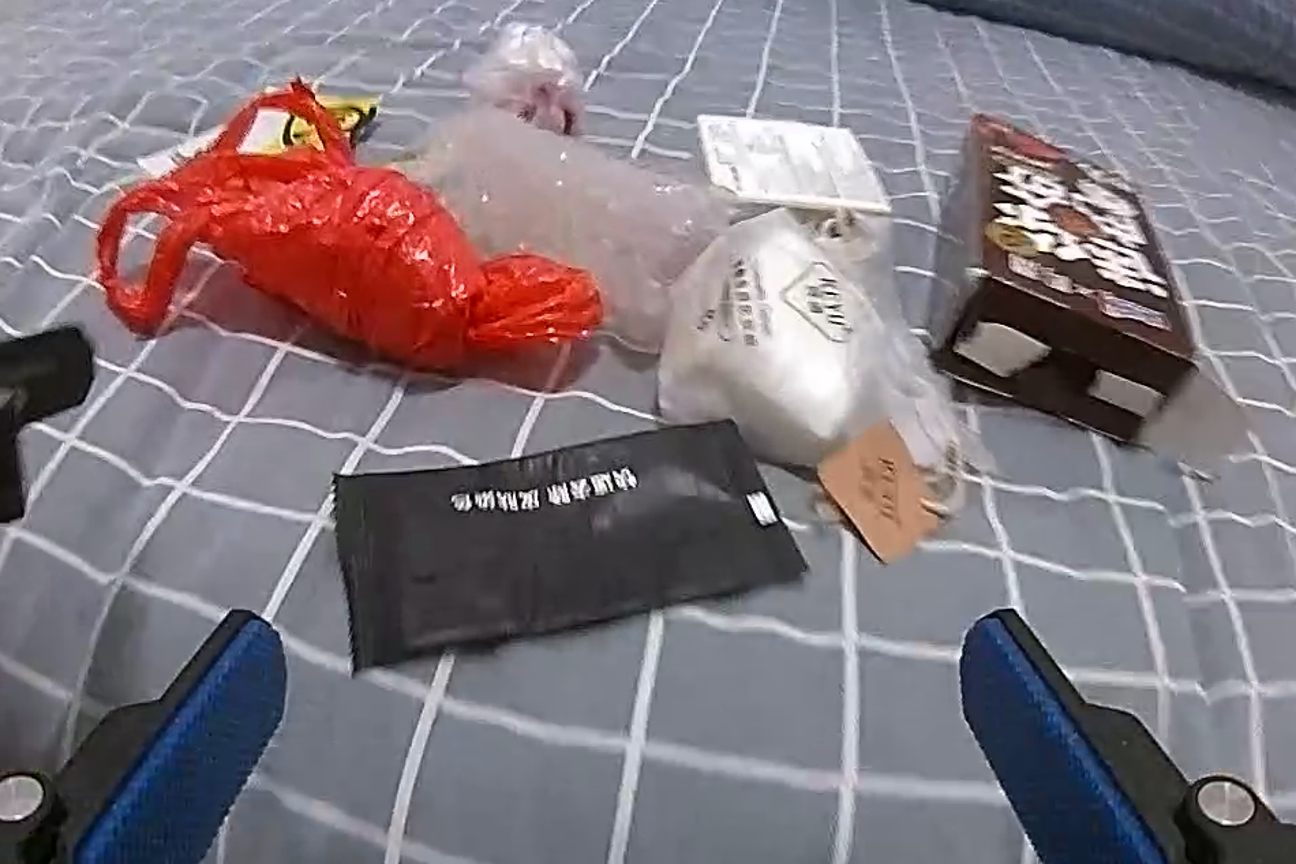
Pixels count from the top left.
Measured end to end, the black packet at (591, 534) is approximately 4.6 inches.
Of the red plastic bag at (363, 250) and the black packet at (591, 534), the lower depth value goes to the black packet.
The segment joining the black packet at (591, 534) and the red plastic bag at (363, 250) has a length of 4.6 inches.
